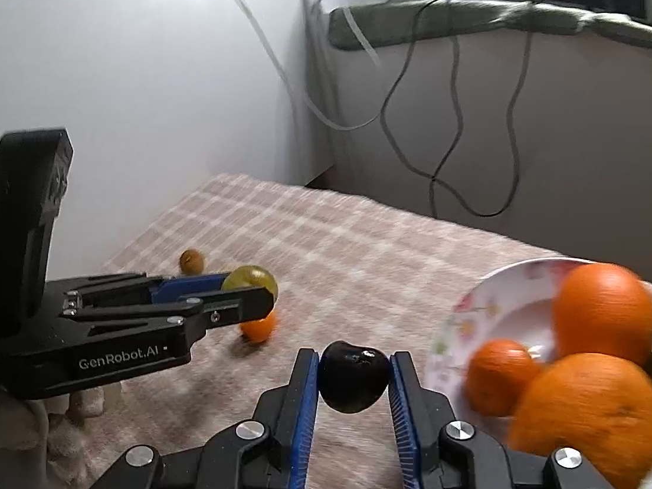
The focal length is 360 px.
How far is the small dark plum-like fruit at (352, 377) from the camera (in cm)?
12.0
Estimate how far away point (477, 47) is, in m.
0.423
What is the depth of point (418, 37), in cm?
45.9
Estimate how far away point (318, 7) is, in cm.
53.9
